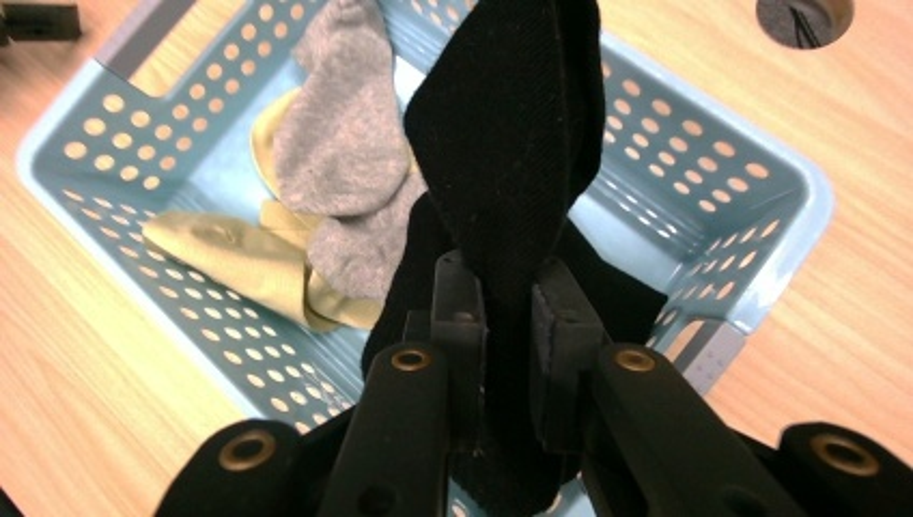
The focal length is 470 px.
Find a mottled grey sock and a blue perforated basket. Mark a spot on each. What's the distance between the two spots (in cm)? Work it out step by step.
Mottled grey sock: at (341, 145), depth ≈ 26.6 cm
Blue perforated basket: at (703, 212), depth ≈ 23.5 cm
Difference across the image ≈ 19.4 cm
Depth difference = 26.6 - 23.5 = 3.1 cm
Total distance = sqrt(difference across the image^2 + depth difference^2) = sqrt(19.4^2 + 3.1^2) = 19.6 cm
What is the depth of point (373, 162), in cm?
26.2
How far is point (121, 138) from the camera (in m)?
0.245
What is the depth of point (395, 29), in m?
0.289
